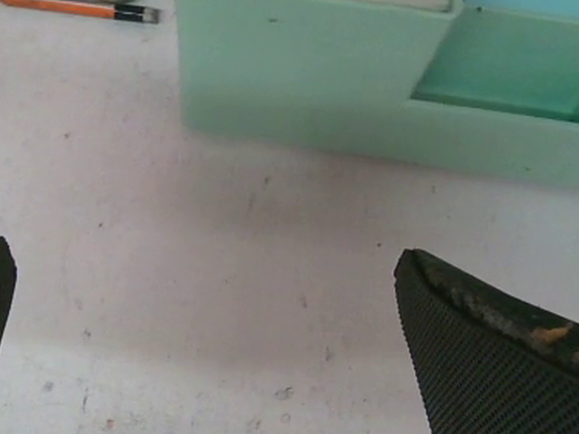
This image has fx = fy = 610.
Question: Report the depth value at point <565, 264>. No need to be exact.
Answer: 26 cm

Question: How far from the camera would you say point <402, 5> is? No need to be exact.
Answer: 18 cm

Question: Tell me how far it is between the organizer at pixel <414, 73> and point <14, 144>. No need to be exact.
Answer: 16 cm

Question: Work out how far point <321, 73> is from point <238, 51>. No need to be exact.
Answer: 3 cm

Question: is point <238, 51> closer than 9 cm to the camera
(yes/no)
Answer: No

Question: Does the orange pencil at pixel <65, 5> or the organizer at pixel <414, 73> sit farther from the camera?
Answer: The orange pencil

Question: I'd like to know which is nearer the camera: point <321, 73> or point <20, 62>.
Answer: Point <321, 73>

